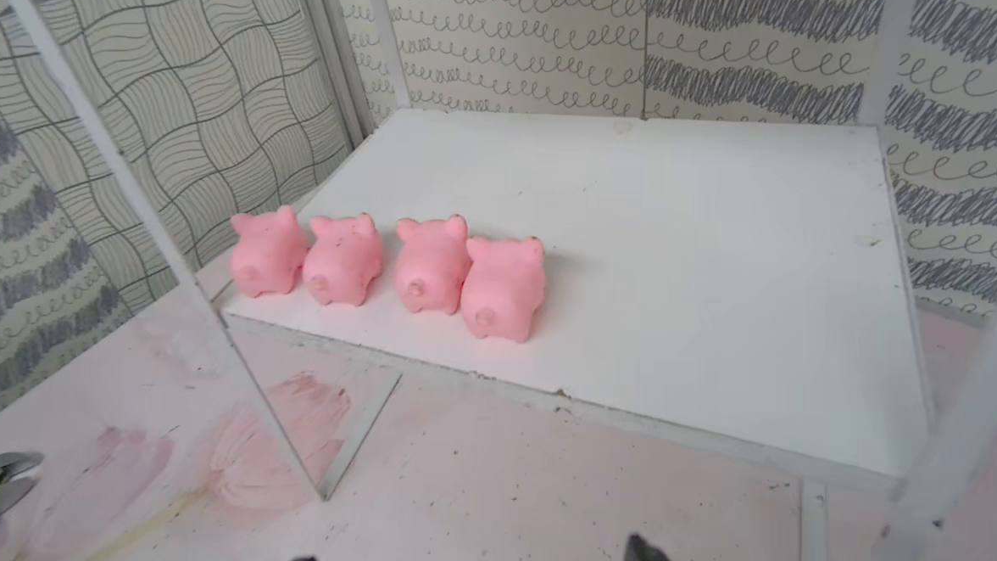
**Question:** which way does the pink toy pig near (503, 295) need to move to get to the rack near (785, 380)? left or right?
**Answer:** Right

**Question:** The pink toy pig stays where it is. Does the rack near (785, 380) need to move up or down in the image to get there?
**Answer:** Up

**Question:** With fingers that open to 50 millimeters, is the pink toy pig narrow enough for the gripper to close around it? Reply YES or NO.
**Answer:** YES

